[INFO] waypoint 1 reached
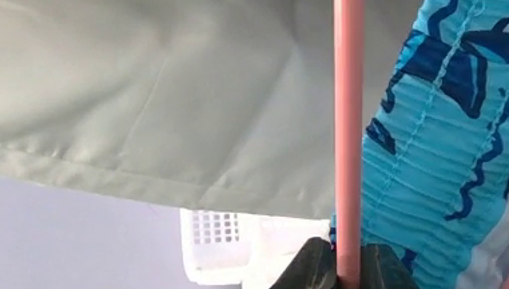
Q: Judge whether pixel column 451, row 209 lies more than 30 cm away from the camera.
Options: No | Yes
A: No
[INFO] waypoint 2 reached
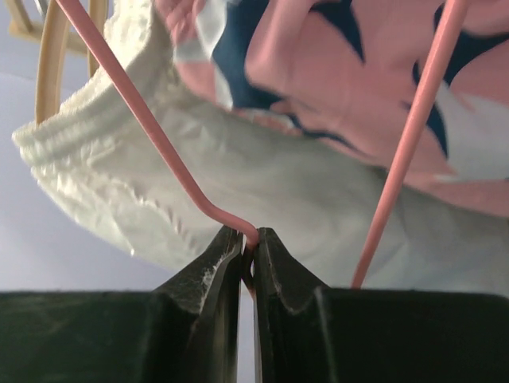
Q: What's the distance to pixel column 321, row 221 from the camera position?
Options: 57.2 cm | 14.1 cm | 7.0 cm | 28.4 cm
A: 28.4 cm
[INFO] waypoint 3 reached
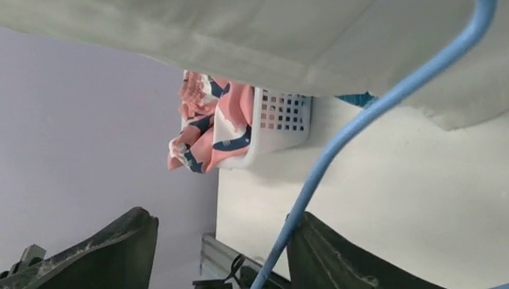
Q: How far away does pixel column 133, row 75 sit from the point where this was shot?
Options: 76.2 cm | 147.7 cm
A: 76.2 cm
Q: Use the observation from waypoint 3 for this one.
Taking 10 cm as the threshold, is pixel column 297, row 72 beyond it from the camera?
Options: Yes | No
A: Yes
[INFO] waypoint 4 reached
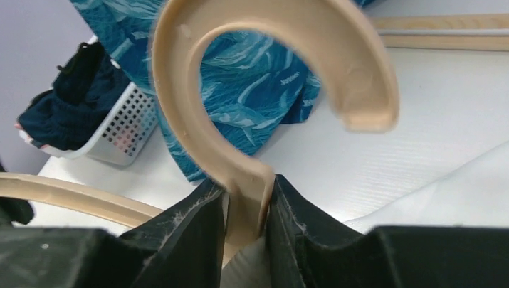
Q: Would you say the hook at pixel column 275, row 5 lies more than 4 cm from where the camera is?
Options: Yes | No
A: Yes
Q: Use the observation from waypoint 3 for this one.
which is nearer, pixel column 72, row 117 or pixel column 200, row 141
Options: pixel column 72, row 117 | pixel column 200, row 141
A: pixel column 200, row 141
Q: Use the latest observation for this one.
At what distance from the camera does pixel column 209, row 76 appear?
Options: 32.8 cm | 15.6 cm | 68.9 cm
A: 32.8 cm
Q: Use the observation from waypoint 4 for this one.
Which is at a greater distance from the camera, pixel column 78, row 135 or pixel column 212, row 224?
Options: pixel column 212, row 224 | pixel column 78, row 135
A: pixel column 78, row 135
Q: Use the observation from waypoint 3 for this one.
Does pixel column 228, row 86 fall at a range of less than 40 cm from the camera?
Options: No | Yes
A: No
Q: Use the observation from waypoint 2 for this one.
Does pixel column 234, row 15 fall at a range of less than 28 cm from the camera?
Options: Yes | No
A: Yes
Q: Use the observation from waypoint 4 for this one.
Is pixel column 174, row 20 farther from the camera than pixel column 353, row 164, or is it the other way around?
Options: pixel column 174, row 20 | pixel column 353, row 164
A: pixel column 353, row 164
